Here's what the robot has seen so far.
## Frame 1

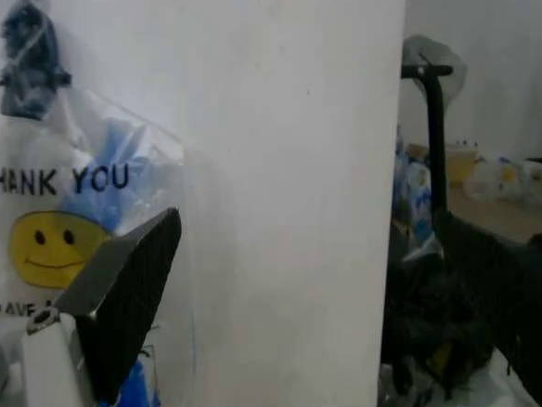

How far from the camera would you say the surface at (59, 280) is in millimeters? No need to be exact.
426 mm.
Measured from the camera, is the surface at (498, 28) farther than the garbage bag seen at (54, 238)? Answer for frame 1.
yes
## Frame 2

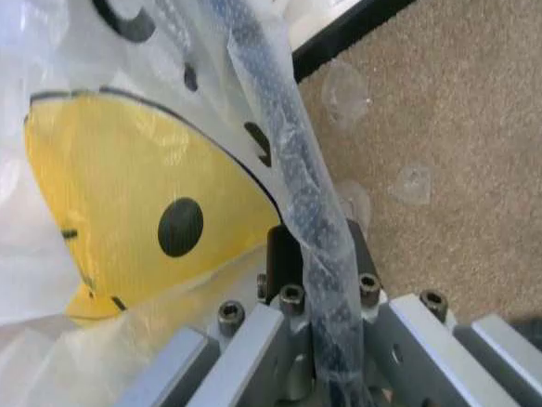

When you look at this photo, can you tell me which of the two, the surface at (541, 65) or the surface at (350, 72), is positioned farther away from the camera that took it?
The surface at (350, 72) is further away.
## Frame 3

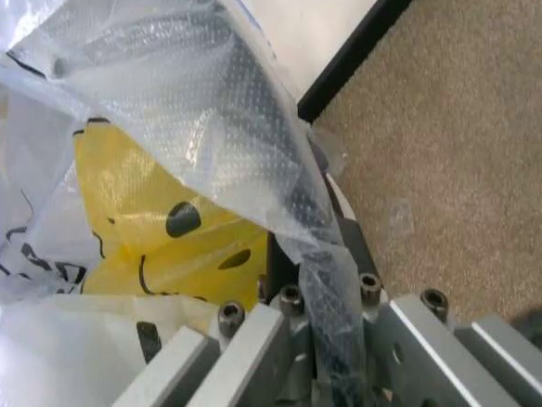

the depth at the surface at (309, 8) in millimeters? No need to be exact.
Roughly 402 mm from the viewpoint.
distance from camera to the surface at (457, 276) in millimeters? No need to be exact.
Estimated at 373 mm.
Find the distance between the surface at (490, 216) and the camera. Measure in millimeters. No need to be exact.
Roughly 359 mm from the viewpoint.
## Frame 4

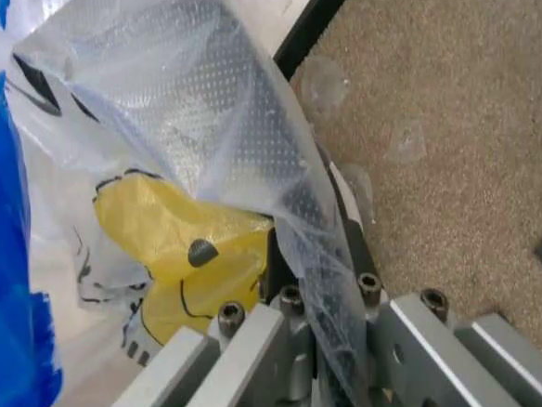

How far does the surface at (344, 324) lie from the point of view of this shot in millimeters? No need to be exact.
The surface at (344, 324) sits about 89 mm away.
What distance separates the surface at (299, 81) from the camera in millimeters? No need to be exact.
About 498 mm from the camera.
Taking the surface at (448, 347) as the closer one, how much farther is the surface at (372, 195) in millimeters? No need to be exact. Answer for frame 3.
It's 390 mm farther away.
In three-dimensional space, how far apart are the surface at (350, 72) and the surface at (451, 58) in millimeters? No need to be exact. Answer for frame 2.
Somewhere around 137 mm.
